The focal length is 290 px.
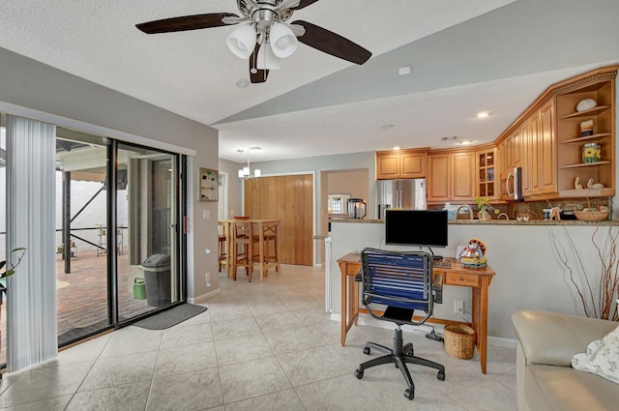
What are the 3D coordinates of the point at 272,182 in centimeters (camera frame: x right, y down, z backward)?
(-85, -53, -649)

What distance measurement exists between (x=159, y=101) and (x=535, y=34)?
3.62 metres

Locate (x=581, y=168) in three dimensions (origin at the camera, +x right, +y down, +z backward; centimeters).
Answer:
(244, -33, -256)

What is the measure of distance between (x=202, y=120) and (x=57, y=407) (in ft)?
10.2

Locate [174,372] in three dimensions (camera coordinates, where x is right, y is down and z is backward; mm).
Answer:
(-1023, 1269, -2168)

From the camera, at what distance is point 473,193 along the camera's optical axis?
497 cm

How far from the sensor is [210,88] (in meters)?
3.07

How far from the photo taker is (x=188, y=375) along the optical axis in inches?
84.0

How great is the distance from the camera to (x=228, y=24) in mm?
1554

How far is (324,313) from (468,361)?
152 cm

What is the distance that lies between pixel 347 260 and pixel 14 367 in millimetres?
2689

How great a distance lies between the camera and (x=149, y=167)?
135 inches

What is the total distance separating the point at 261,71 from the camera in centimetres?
210

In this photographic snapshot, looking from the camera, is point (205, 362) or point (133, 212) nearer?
point (205, 362)

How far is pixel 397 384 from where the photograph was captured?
202 cm

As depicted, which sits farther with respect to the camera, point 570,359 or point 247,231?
point 247,231

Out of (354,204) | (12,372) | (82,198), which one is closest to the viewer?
(12,372)

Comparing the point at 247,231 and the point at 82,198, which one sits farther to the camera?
the point at 247,231

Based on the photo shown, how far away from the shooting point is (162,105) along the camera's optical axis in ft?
10.8

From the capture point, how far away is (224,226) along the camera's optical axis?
5.42 metres

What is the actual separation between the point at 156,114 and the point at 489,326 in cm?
410

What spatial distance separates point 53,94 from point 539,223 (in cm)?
426

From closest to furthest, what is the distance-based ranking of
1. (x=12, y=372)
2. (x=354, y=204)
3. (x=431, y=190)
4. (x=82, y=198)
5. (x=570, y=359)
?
(x=570, y=359) < (x=12, y=372) < (x=82, y=198) < (x=354, y=204) < (x=431, y=190)
